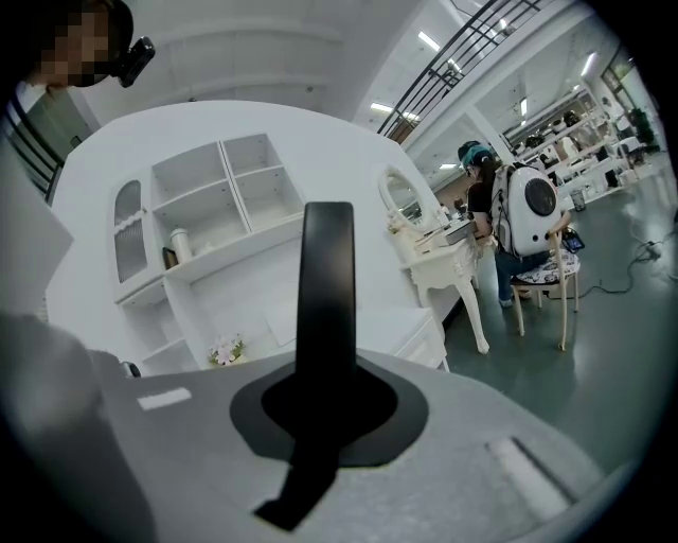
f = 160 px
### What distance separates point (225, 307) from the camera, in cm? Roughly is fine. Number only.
69

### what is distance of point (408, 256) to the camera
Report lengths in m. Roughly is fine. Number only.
1.11

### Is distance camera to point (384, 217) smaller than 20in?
no

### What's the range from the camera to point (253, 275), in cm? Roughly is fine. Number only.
78

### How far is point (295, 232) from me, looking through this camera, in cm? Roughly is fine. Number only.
83

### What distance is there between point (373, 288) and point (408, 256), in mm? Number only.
374

